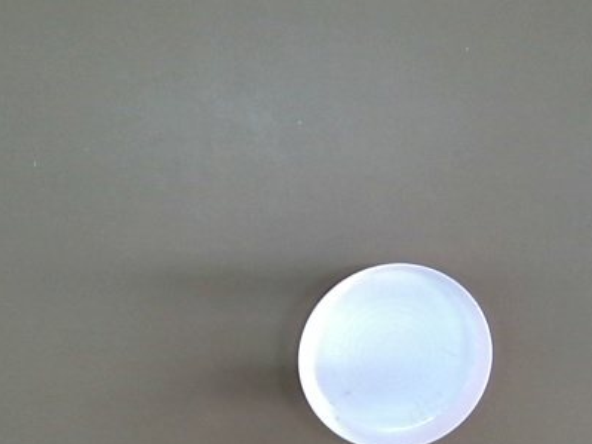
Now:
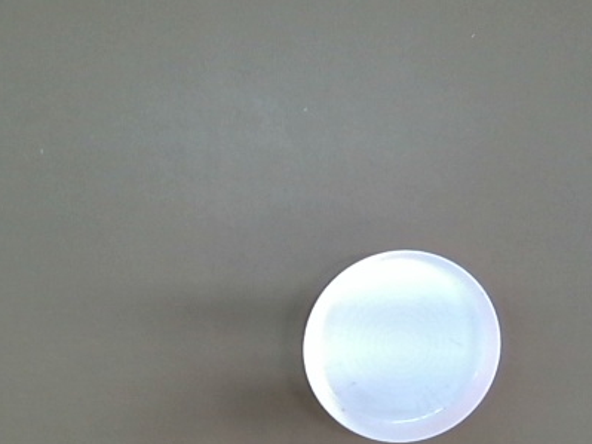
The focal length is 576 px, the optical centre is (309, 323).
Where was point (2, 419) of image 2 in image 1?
[0, 428]
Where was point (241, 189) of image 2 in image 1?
[235, 201]
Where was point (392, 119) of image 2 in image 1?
[386, 132]
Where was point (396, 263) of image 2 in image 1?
[390, 276]
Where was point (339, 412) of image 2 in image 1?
[333, 421]
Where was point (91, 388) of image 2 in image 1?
[88, 397]
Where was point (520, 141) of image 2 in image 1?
[513, 154]
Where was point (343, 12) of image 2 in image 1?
[338, 24]
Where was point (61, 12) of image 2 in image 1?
[53, 24]
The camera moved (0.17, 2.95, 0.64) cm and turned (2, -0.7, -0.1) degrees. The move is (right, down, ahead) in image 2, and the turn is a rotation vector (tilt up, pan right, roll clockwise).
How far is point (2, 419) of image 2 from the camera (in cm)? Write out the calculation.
Match in image 1: (0, 428)
Lens distortion: small
With the camera's turn undone = (0, 428) rotated by (-2, 0.7, 0.1) degrees = (7, 448)
Parallax in y = 448 - 419 = 29 px
Pixels from centre = 448 - 323 = 125 px
Depth = (focal length * move down - pixels from centre * move ahead) / parallax = (576 * 2.95 - 125 * 0.64) / 29 = (1699.2 - 80) / 29 = 1619.2 / 29 = 55.8 cm
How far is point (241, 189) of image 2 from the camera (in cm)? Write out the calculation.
Match in image 1: (235, 201)
Lens distortion: small
With the camera's turn undone = (235, 201) rotated by (-2, 0.7, 0.1) degrees = (243, 222)
Parallax in y = 222 - 189 = 33 px
Pixels from centre = 222 - 323 = -101 px
Depth = (focal length * move down - pixels from centre * move ahead) / parallax = (576 * 2.95 - (-101) * 0.64) / 33 = (1699.2 - (-64.64)) / 33 = 1763.84 / 33 = 53.4 cm
